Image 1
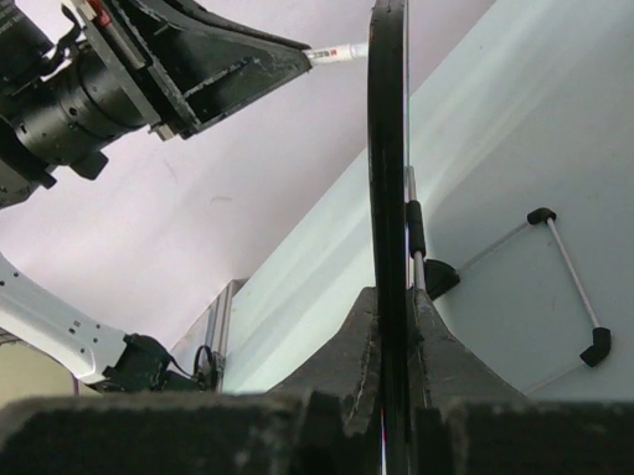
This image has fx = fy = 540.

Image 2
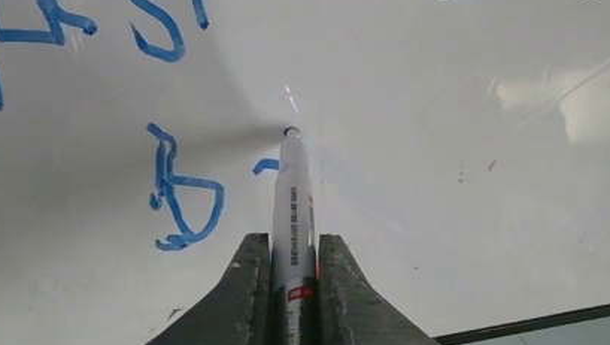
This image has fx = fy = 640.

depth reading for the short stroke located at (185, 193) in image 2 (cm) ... 21.7
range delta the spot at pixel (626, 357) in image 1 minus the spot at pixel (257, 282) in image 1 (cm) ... -67.6
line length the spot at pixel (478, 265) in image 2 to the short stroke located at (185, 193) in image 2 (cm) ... 11.1
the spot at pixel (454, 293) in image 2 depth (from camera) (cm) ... 24.5
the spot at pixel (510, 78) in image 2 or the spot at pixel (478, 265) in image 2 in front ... spot at pixel (510, 78) in image 2
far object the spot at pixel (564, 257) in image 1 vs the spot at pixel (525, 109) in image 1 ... spot at pixel (525, 109) in image 1
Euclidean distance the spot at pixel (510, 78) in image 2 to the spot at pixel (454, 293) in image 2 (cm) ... 8.6
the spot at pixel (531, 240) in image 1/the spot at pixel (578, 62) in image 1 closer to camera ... spot at pixel (531, 240) in image 1
